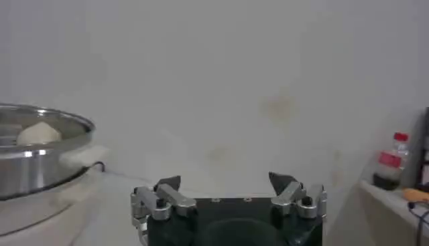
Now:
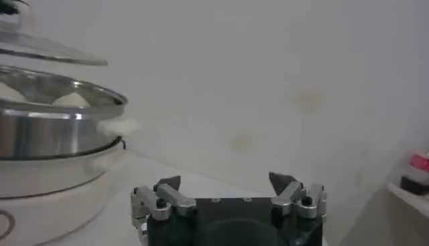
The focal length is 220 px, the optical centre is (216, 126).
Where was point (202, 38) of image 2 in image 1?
[171, 55]
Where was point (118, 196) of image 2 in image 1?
[95, 221]
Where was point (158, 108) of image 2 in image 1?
[134, 127]
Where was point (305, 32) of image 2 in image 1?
[269, 44]
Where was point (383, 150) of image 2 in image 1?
[353, 150]
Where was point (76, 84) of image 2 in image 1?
[41, 112]
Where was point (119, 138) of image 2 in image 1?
[89, 165]
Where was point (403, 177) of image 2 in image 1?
[374, 174]
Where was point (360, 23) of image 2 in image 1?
[319, 32]
